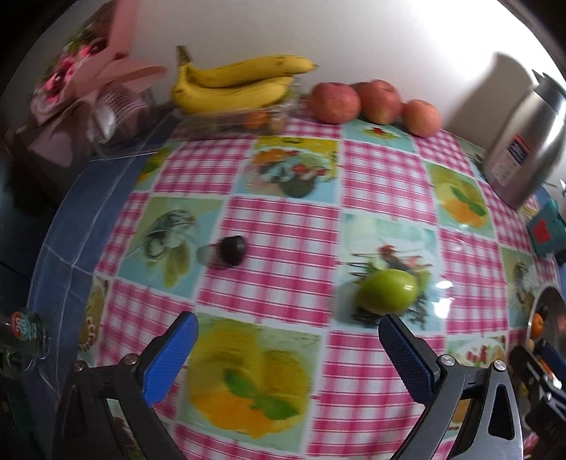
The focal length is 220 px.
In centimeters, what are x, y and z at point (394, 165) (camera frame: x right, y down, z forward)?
(14.3, -11.2, 24.8)

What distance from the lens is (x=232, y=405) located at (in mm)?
147

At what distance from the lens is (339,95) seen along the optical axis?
0.25 meters

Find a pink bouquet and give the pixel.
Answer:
(81,78)

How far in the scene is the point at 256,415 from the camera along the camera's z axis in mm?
143

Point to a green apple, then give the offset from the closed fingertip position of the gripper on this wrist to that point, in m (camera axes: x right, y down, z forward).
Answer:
(387, 290), offset (0.078, -0.003, 0.023)

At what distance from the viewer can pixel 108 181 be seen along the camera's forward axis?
274 mm

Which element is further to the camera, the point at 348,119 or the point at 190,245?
the point at 348,119

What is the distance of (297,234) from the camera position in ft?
0.70

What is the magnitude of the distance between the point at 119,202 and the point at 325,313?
31.7cm

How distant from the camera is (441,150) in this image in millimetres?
272

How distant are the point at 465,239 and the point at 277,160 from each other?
0.26 m

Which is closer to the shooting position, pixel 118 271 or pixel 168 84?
pixel 118 271

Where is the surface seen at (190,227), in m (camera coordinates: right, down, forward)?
(-0.105, -0.024, 0.222)

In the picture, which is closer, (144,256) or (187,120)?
(144,256)

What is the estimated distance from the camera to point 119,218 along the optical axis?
9.26 inches

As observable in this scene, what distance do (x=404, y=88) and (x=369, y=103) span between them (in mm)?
99

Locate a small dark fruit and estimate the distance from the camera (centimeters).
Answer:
(231,250), 18.7 centimeters

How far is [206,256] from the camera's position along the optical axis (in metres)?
0.21

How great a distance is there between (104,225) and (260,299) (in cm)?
25.9
